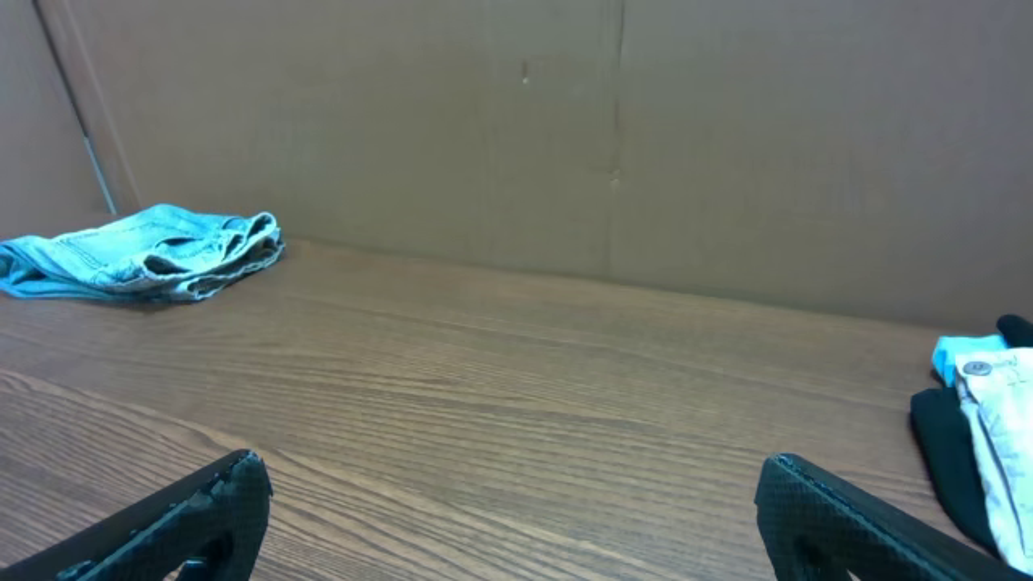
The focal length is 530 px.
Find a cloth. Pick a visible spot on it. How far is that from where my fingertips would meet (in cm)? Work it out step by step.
Where the fingertips would meet: pixel (510, 480), depth ~ 9.5 cm
Cloth: pixel (941, 430), depth ~ 37.0 cm
Ahead = object depth - fingertip depth = 37.0 - 9.5 = 27.5 cm
Right of the fingertips ~ 30.7 cm
Down from the fingertips ~ 6.6 cm
Straight-line distance = sqrt(ahead**2 + right**2 + down**2) = sqrt(27.5**2 + 30.7**2 + 6.6**2) = 41.7 cm
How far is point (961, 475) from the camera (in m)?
0.335
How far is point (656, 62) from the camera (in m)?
0.520
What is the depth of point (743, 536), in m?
0.309
